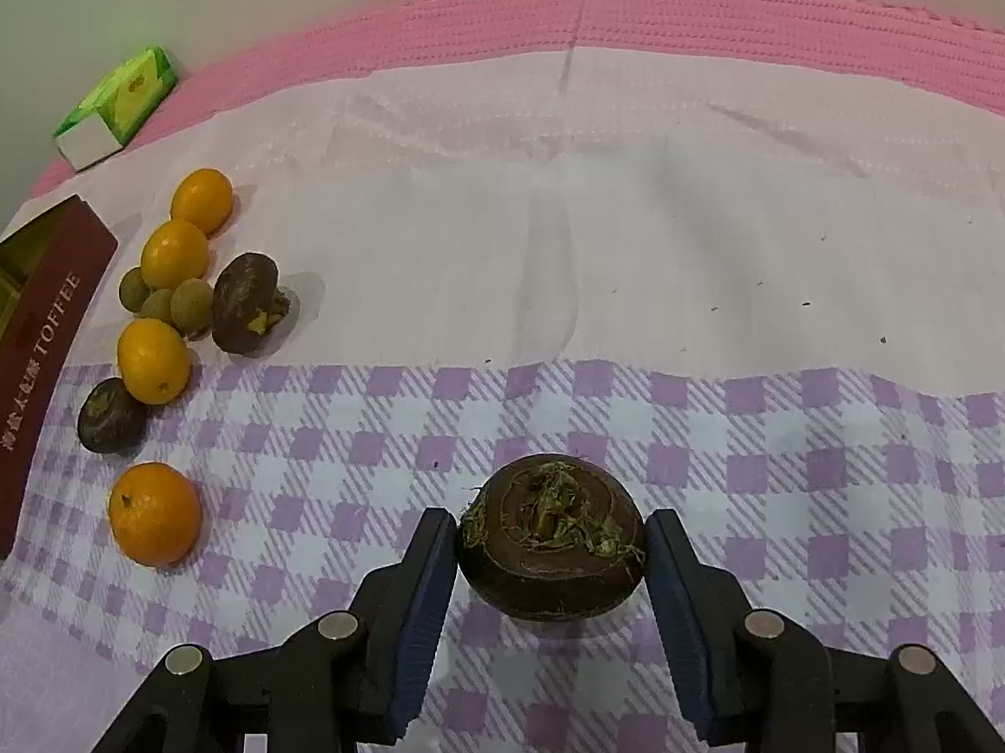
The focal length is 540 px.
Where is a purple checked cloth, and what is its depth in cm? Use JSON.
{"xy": [813, 492], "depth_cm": 14.3}
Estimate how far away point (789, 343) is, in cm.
17.2
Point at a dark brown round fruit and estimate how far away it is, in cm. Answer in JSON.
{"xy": [552, 549], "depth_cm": 10.0}
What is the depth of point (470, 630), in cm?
14.1
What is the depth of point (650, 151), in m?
0.231
